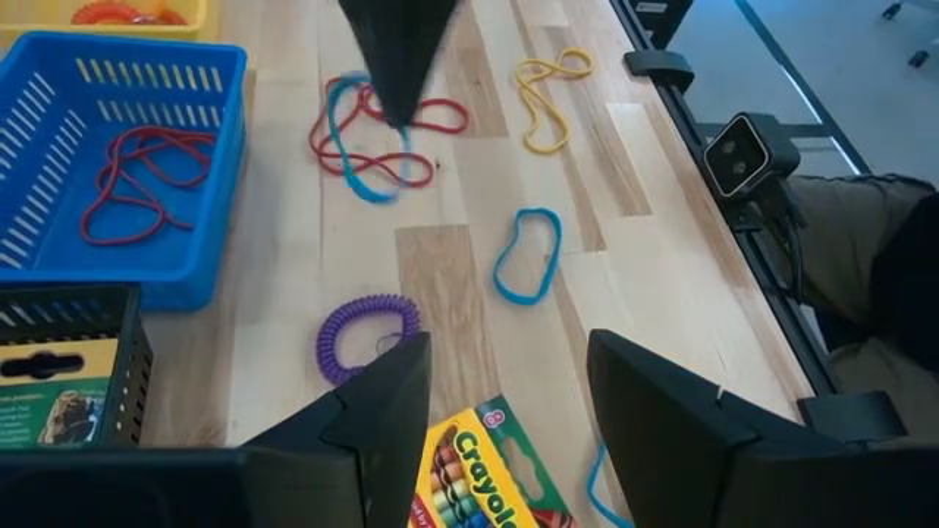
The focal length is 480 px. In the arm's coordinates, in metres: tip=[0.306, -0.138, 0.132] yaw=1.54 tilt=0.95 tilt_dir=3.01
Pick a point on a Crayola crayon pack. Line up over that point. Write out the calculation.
Crayola crayon pack: pixel (471, 496)
Going straight down, the gripper lands at: (458, 470)
Offset right in the picture ≈ 0.005 m
Offset up in the picture ≈ -0.011 m
Picture right, in the arm's axes = (cos(yaw), sin(yaw)) = (cos(1.54), sin(1.54)) = (0.031, 1.000)
Picture up, in the arm's axes = (-sin(yaw), cos(yaw)) = (-1.000, 0.031)
Move = offset right × picture right + offset up × picture up = 0.005 × (0.031, 1.000) + (-0.011) × (-1.000, 0.031) = (0.011, 0.005) m
New position = tip + move = (0.306, -0.138) + (0.011, 0.005) = (0.317, -0.133) m
Distance to move = √(0.011² + 0.005²) = 0.012 m
Lined up before the move (within 0.02 m)? 0.012 < 0.02, so yes
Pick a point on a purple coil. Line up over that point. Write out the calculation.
Purple coil: pixel (373, 305)
Going straight down, the gripper lands at: (458, 470)
Offset right in the picture ≈ -0.048 m
Offset up in the picture ≈ 0.084 m
Picture right, in the arm's axes = (cos(yaw), sin(yaw)) = (cos(1.54), sin(1.54)) = (0.031, 1.000)
Picture up, in the arm's axes = (-sin(yaw), cos(yaw)) = (-1.000, 0.031)
Move = offset right × picture right + offset up × picture up = -0.048 × (0.031, 1.000) + 0.084 × (-1.000, 0.031) = (-0.085, -0.045) m
New position = tip + move = (0.306, -0.138) + (-0.085, -0.045) = (0.221, -0.183) m
Distance to move = √((-0.085)² + (-0.045)²) = 0.096 m
Lined up before the move (within 0.02 m)? 0.096 ≥ 0.02, so no
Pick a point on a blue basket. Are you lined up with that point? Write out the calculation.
Blue basket: pixel (90, 87)
Going straight down, the gripper lands at: (458, 470)
Offset right in the picture ≈ -0.222 m
Offset up in the picture ≈ 0.197 m
Picture right, in the arm's axes = (cos(yaw), sin(yaw)) = (cos(1.54), sin(1.54)) = (0.031, 1.000)
Picture up, in the arm's axes = (-sin(yaw), cos(yaw)) = (-1.000, 0.031)
Move = offset right × picture right + offset up × picture up = -0.222 × (0.031, 1.000) + 0.197 × (-1.000, 0.031) = (-0.204, -0.216) m
New position = tip + move = (0.306, -0.138) + (-0.204, -0.216) = (0.102, -0.354) m
Distance to move = √((-0.204)² + (-0.216)²) = 0.297 m
Lined up (within 0.02 m)? 0.297 ≥ 0.02, so no
